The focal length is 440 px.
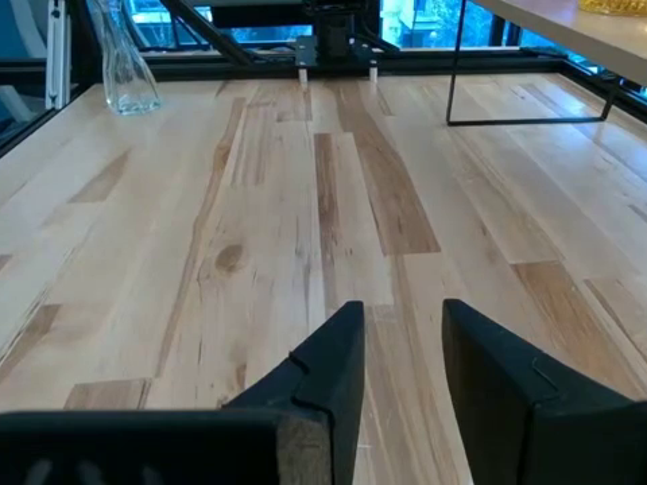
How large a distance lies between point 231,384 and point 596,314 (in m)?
0.222

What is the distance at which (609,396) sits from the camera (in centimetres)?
5.8

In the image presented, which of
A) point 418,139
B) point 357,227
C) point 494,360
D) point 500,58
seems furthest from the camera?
point 500,58

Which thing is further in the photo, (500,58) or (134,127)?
(500,58)

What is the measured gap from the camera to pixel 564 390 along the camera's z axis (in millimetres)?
60

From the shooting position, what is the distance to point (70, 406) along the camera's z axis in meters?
0.229

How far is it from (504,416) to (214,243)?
0.294 metres

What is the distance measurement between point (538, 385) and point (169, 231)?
331 millimetres

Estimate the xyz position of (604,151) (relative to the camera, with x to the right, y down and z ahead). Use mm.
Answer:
(304, -98, 445)

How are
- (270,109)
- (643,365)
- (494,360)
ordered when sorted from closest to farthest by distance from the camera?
(494,360) < (643,365) < (270,109)

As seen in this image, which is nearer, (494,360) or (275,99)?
(494,360)

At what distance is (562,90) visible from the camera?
60.7cm

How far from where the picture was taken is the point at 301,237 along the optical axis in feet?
1.112

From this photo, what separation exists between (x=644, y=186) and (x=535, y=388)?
0.425m

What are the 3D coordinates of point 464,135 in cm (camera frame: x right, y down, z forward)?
(16.2, -12.3, 48.9)

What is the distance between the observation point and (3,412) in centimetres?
22.8

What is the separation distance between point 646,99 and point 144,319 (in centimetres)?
62.5

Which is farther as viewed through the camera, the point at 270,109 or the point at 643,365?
the point at 270,109

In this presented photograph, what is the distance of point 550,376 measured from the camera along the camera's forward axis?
0.211 ft

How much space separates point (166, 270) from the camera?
1.029ft

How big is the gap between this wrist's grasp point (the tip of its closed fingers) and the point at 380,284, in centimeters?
18.5

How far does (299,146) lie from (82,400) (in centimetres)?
32.2

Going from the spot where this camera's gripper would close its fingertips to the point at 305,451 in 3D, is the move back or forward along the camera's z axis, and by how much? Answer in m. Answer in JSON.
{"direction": "back", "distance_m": 0.063}

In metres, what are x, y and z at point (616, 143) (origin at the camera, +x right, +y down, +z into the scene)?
(0.328, -0.111, 0.460)

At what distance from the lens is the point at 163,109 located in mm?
582

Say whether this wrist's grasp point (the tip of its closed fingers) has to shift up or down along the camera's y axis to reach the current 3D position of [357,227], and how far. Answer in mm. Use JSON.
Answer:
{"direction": "up", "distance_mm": 31}

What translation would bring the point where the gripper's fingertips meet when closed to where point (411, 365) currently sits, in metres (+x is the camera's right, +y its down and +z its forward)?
(0.028, 0.049, 0.129)
